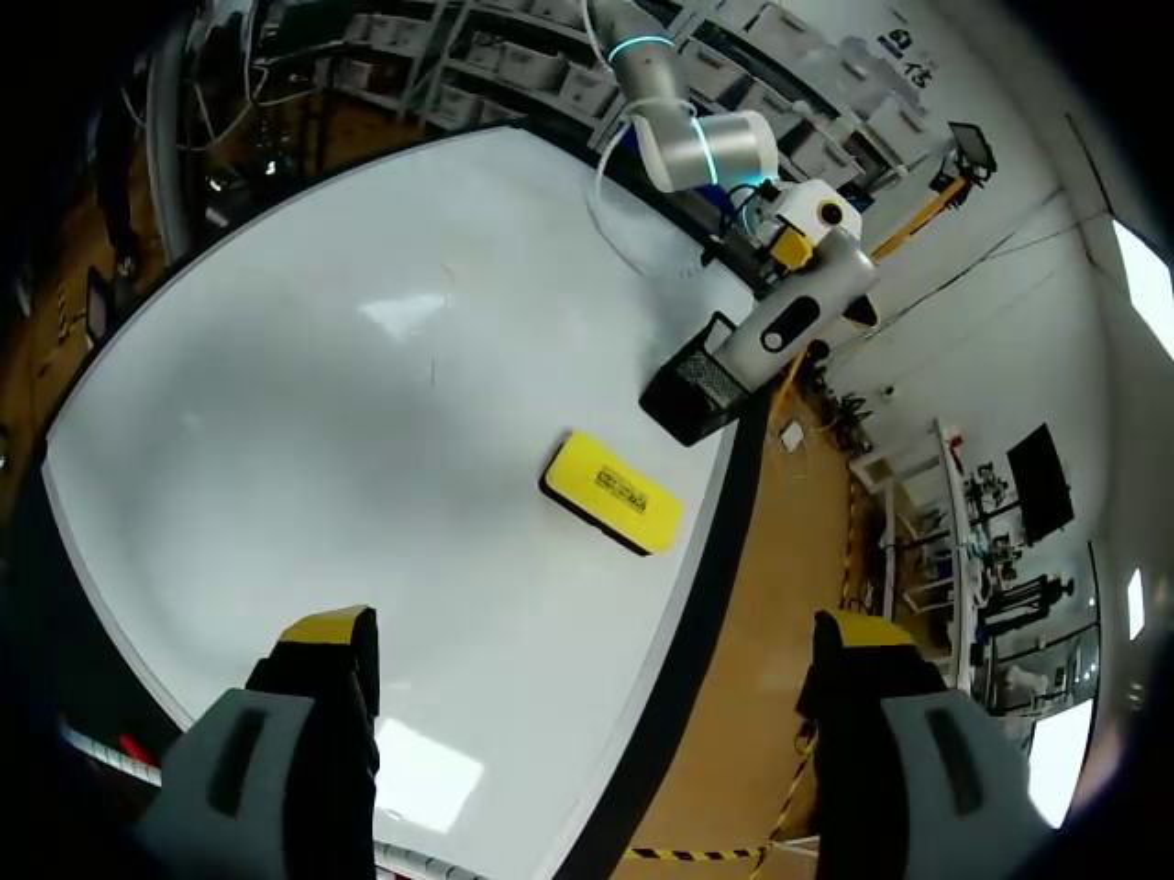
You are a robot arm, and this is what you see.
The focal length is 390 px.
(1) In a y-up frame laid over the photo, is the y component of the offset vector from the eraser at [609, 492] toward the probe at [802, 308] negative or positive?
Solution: Positive.
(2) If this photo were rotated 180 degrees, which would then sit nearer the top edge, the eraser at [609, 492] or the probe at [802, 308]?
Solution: The eraser.
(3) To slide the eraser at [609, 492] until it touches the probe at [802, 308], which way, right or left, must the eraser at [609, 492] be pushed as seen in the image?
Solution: Right.
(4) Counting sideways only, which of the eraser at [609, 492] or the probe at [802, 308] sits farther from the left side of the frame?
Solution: The probe.
